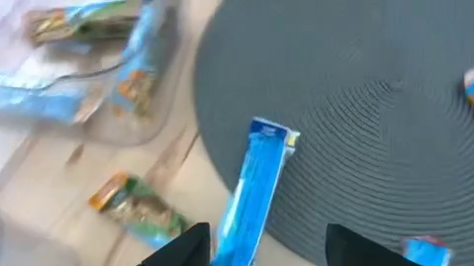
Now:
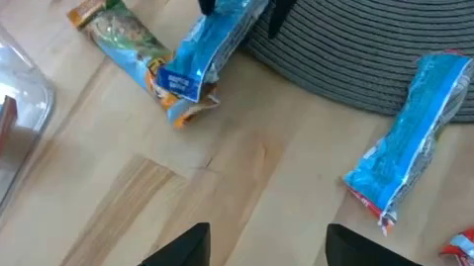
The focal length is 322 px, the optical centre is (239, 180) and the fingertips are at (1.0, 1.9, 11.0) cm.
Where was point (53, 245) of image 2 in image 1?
out of view
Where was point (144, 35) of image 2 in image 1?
[172, 218]
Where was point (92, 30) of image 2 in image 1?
[119, 218]
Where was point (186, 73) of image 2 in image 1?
out of view
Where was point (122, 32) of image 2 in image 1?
[149, 219]
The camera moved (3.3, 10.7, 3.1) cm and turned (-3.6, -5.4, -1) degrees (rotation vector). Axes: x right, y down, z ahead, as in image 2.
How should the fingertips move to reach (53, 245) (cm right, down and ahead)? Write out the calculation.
Match in image 1: out of view, so can't triangulate
Depth by eye: about 19.1 cm
Right of the camera = (x - centre x) * depth / focal length = (53 - 239) * 19.1 / 322 = -11.0 cm
Down from the camera = (y - centre y) * depth / focal length = (245 - 180) * 19.1 / 322 = 3.9 cm
Offset = (right, down, depth) - fingertips = (-11.0, 3.9, 19.1) - (1.0, 1.9, 11.0) = (-12.0, 2.0, 8.1) cm
Between the fingers? no
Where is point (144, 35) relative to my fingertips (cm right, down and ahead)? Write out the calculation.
Match in image 1: (172, 218)
Lens distortion: small
Corrected for the turn = (172, 218) rotated by (3.6, 5.4, 1) degrees = (203, 196)
Parallax in y = 196 - 35 = 161 px
Pixels from centre = 196 - 180 = 16 px
Depth = (focal length * move down - pixels from centre * move ahead) / parallax = (322 * 10.7 - 16 * 3.1) / 161 = (3445.4 - 49.6) / 161 = 3395.8 / 161 = 21.1 cm
Right of the camera: about -6.2 cm
Down from the camera: about -9.7 cm
Offset = (right, down, depth) - fingertips = (-6.2, -9.7, 21.1) - (1.0, 1.9, 11.0) = (-7.2, -11.6, 10.1) cm
Between the fingers? no
